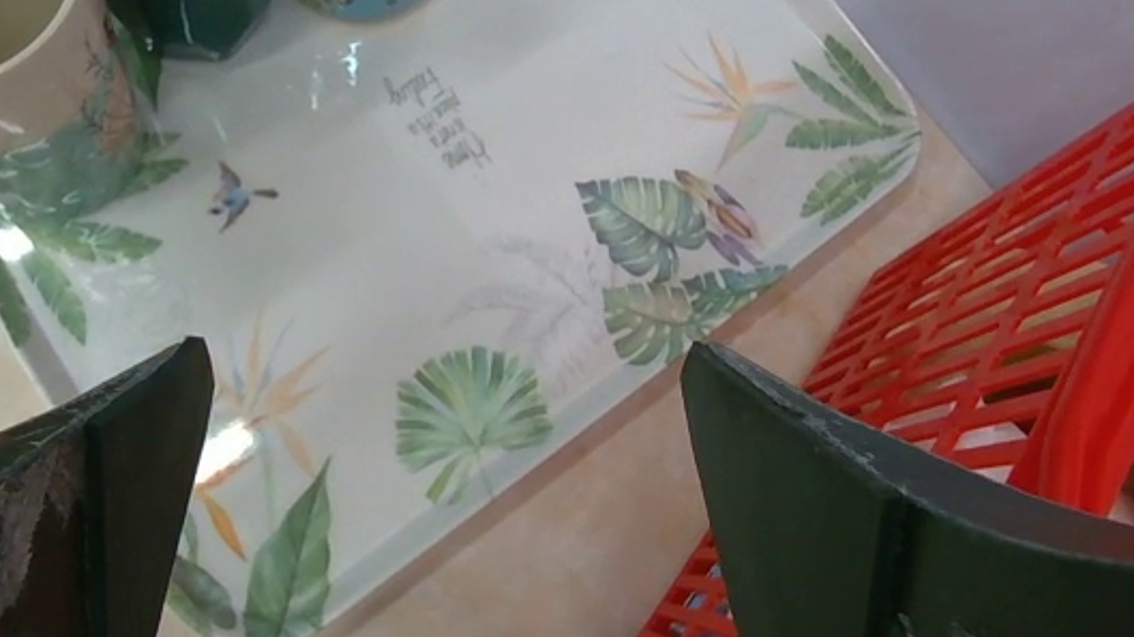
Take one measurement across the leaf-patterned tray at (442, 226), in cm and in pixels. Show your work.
Real span ≈ 23.6 cm
Edge pixels: (318, 17), (587, 422)
Span in pixels = √((587 - 318)² + (422 - 17)²) = 486 px
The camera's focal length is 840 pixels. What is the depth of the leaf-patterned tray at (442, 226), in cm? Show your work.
Distance from the camera = focal length × real span / span in pixels = 840 × 23.6 / 486 = 40.8 cm
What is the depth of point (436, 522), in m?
0.359
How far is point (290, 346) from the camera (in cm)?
37.0
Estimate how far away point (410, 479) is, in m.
0.363
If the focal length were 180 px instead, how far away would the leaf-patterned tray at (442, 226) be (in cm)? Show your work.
Distance from the camera = focal length × real span / span in pixels = 180 × 23.6 / 486 = 8.7 cm
